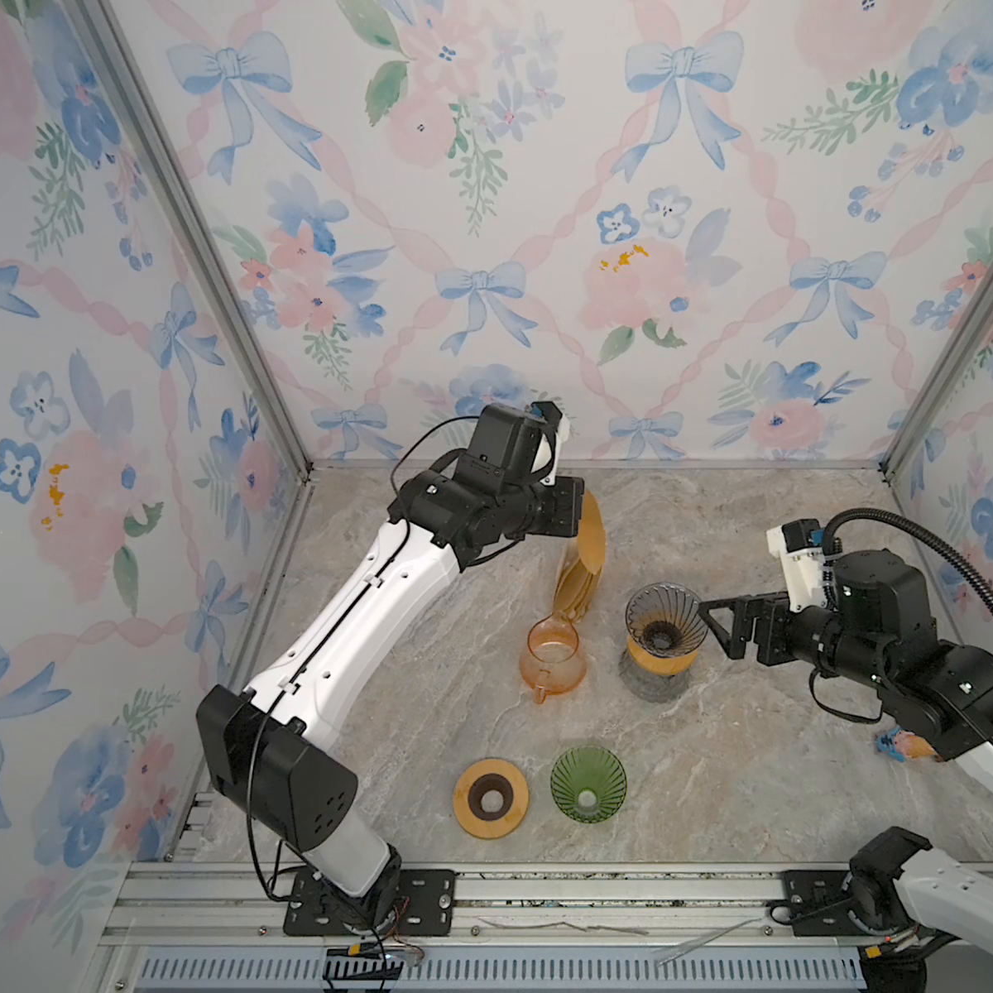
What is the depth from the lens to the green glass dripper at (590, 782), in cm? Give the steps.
Physical span ≈ 9.8 cm
Edges: (552, 782), (629, 782)
Apparent span = 629 - 552 = 77 px
Focal length ≈ 620 px
Distance from the camera = focal length × physical span / apparent span = 620 × 9.8 / 77 = 78.9 cm
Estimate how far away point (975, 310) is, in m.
1.003
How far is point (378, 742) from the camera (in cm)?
88.6
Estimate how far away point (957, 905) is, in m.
0.583
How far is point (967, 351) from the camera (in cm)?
104.6
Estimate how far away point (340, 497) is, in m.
1.194
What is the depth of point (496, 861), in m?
0.791
